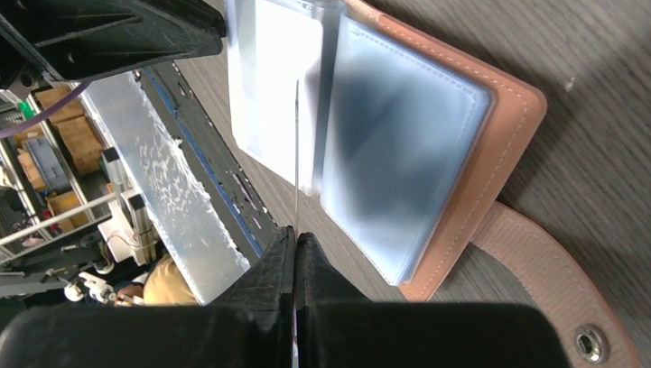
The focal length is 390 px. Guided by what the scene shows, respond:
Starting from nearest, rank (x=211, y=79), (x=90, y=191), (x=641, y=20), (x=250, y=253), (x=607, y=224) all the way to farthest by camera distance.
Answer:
(x=641, y=20) < (x=607, y=224) < (x=211, y=79) < (x=250, y=253) < (x=90, y=191)

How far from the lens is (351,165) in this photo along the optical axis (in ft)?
0.54

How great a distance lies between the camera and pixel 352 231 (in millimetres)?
183

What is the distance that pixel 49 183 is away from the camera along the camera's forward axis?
320.9 centimetres

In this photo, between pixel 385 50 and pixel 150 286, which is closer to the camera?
pixel 385 50

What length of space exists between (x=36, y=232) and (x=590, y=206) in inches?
154.70

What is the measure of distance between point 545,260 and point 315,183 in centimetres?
10.4

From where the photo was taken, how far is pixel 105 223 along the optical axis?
3.185ft

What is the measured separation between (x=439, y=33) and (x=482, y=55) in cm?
1.6

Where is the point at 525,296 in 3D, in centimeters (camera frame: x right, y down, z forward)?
(6.9, 3.9, 13.8)

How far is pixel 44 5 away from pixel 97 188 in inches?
152.82

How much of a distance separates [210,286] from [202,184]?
0.834 ft

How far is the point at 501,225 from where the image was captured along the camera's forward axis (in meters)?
0.13

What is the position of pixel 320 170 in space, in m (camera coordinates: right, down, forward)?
(-0.002, -0.006, 0.186)

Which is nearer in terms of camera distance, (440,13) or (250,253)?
(440,13)

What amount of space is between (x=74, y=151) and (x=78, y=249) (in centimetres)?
307.5

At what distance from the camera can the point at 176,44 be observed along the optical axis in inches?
6.96

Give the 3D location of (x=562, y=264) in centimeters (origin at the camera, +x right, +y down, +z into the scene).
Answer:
(6.8, 2.3, 11.4)

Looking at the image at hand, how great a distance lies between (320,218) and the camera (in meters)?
0.23

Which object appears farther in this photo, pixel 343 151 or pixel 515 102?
pixel 343 151

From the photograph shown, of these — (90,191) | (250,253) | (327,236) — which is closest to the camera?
(327,236)

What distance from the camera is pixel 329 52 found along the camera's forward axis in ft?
0.48

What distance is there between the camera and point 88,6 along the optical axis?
0.16 metres
